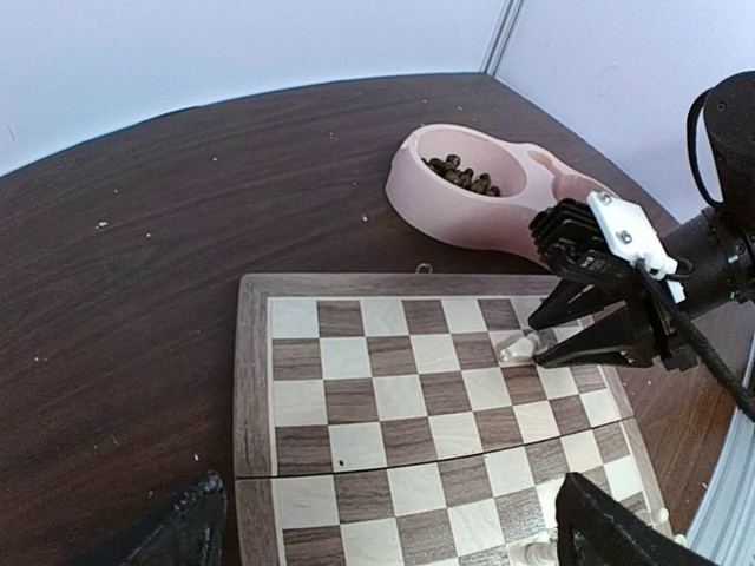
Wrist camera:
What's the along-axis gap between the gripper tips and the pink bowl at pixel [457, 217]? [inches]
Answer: About 11.4 in
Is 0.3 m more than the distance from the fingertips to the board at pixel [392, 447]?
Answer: Yes
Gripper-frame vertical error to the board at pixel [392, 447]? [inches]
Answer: 3.3 in down
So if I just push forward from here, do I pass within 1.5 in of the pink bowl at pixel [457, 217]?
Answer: No
